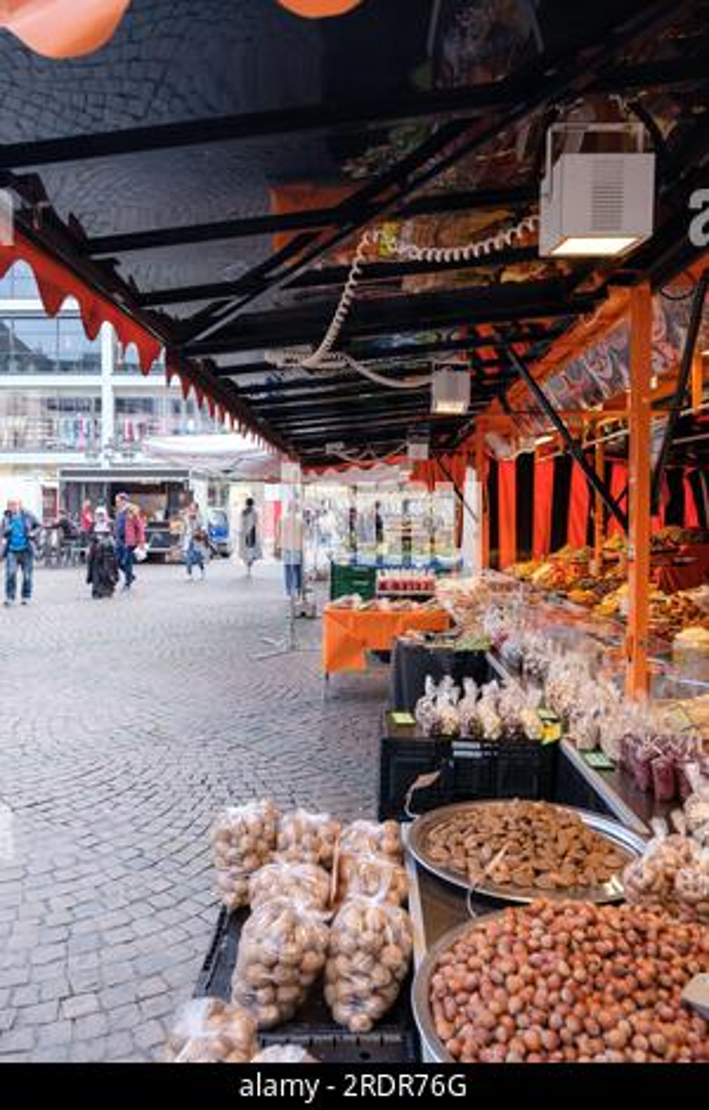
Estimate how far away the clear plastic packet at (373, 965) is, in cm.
173.3
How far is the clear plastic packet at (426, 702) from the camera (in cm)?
350.8
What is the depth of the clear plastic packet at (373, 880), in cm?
208.2
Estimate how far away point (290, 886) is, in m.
2.01
